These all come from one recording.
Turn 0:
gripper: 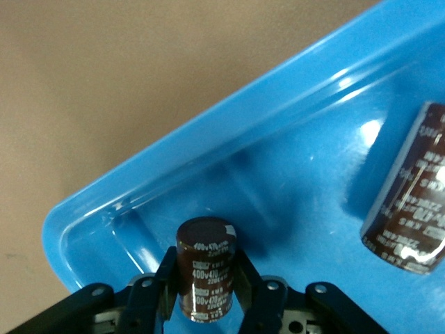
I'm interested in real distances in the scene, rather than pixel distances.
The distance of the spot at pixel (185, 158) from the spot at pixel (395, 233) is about 86 millimetres.
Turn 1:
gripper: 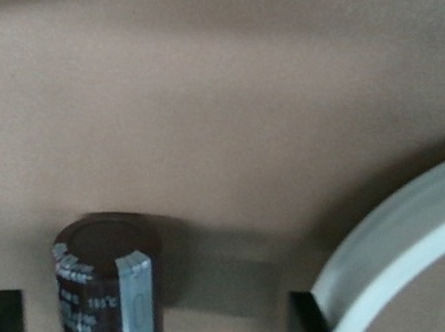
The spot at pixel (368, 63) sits 136 millimetres from the camera.
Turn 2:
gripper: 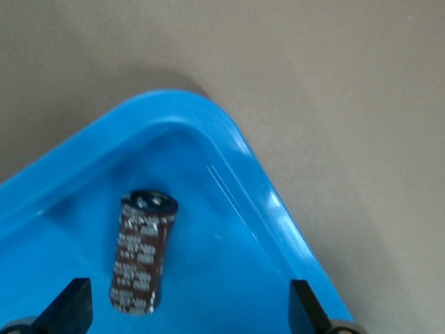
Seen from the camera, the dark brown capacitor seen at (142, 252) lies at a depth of 165 millimetres.
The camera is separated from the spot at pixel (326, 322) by 117 millimetres.
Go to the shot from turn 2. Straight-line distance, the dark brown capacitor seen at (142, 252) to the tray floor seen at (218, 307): 79 millimetres.
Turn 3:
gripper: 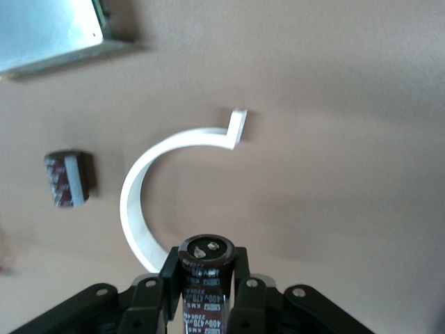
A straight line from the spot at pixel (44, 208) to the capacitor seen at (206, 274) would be 242 millimetres long.
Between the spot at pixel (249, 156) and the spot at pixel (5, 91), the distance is 225 millimetres.
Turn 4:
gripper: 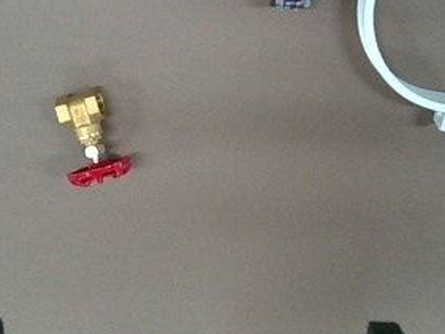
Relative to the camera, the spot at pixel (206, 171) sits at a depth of 531 millimetres.
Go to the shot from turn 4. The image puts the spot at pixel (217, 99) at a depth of 506 millimetres.
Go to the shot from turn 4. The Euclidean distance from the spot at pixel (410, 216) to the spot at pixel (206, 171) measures 189 millimetres.
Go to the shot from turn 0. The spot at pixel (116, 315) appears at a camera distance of 105 millimetres.
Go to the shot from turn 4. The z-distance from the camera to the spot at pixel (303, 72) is 499 millimetres.
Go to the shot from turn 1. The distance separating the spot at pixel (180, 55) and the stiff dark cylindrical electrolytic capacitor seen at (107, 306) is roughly 67 millimetres.
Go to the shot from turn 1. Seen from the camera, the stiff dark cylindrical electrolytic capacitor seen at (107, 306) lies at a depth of 131 millimetres.
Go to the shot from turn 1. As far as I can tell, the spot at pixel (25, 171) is 147 millimetres from the camera.
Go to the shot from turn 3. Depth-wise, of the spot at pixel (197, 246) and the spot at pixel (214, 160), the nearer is the spot at pixel (197, 246).
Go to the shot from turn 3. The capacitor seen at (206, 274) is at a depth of 127 millimetres.
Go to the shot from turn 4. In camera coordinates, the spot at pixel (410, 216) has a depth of 556 millimetres.
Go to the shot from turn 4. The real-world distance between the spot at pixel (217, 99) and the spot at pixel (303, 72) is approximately 73 millimetres.
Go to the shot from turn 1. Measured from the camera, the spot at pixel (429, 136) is 145 millimetres away.
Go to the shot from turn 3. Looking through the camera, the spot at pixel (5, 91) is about 239 millimetres away.
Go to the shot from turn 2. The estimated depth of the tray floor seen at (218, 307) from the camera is 215 millimetres.
